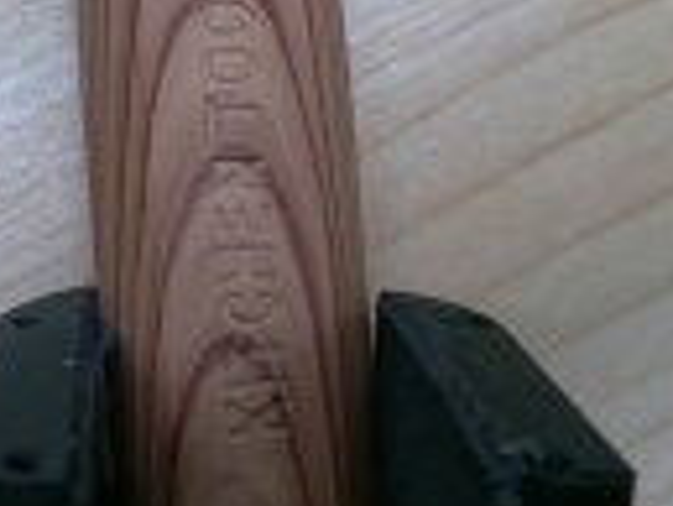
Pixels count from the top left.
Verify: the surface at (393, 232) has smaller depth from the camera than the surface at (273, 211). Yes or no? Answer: no
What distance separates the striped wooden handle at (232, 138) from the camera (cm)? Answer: 8.4 cm
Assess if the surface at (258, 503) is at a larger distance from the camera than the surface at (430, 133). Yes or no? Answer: no
